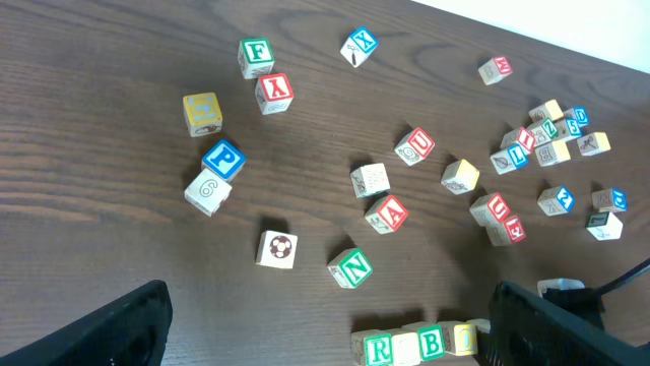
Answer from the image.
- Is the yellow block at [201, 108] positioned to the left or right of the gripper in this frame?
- Left.
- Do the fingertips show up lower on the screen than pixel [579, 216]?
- Yes.
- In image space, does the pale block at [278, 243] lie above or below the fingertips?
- Above.
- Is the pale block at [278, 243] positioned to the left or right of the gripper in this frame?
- Left.
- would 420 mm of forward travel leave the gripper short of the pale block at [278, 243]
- No.
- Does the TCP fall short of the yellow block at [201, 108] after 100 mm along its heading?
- Yes.
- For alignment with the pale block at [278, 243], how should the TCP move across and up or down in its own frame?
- Left: 45 mm / down: 112 mm.
